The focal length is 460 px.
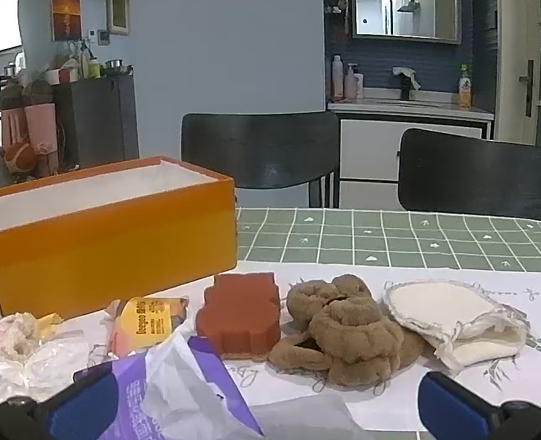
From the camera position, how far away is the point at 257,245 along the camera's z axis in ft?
2.15

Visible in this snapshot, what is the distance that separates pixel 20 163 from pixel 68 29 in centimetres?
130.7

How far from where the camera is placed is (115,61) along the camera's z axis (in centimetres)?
368.4

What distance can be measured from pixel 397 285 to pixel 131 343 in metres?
0.29

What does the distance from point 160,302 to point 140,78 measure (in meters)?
1.95

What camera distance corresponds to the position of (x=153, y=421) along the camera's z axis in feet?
0.68

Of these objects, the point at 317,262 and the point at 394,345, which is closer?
the point at 394,345

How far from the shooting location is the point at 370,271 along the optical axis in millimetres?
569

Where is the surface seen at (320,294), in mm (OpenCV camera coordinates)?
(46, 68, 417)

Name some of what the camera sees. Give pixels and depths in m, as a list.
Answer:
- orange box (110,243): 0.478 m
- brown block (240,317): 0.407 m
- purple tissue pack (166,423): 0.203 m
- brown plush (340,336): 0.355 m

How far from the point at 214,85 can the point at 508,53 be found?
134.2cm

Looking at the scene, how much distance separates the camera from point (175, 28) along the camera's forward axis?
2.04 metres

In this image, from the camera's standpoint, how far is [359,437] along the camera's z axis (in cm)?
30.2

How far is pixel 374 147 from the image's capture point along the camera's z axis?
212.4 cm

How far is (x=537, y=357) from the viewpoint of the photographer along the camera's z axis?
0.37m

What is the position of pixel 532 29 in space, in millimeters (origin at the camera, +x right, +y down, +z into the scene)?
(1106, -838, 1636)

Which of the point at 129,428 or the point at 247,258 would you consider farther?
the point at 247,258
